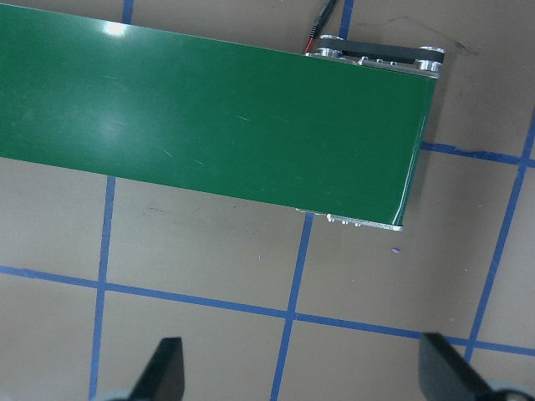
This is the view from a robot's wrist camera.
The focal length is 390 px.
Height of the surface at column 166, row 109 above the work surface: 6.9 centimetres
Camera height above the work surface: 46.2 centimetres
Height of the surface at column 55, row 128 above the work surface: 6.9 centimetres
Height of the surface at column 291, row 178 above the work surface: 7.2 centimetres
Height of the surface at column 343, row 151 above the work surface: 7.1 centimetres
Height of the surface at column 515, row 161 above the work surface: 0.0 centimetres
